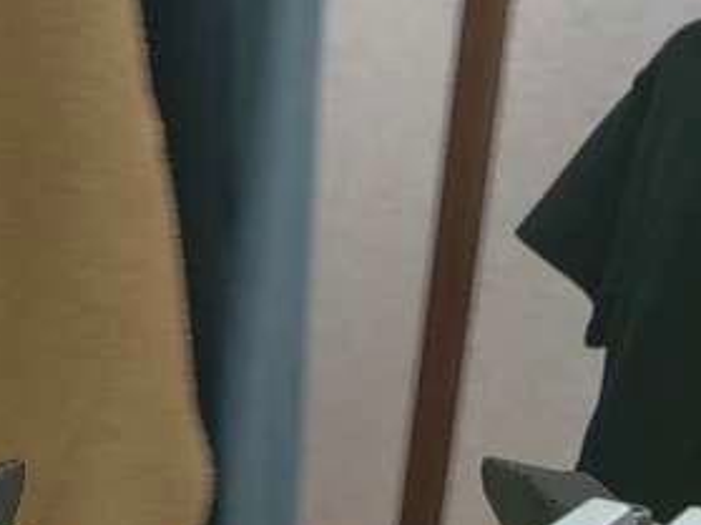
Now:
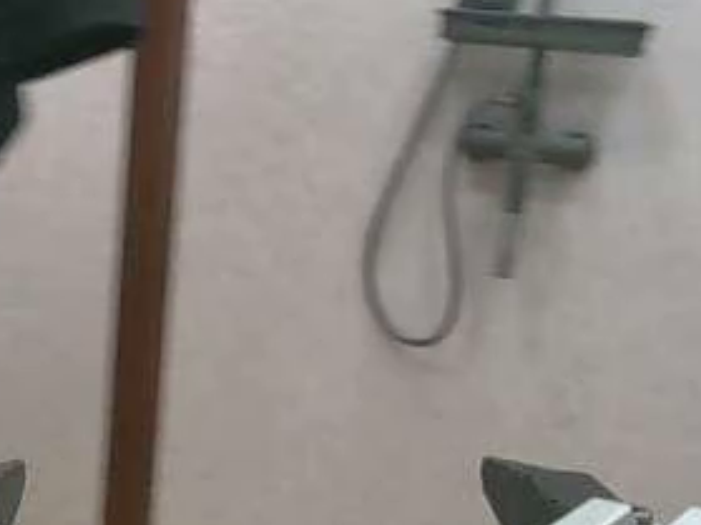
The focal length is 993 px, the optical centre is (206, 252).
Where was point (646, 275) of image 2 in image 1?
out of view
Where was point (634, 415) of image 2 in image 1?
out of view
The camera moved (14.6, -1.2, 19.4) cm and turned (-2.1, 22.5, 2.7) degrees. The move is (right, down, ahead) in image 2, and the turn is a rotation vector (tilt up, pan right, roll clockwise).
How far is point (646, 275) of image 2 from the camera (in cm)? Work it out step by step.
Same point in image 1: out of view, so can't triangulate
Depth: about 143.8 cm
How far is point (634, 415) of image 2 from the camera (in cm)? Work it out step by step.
Same point in image 1: out of view, so can't triangulate
Depth: about 147.1 cm
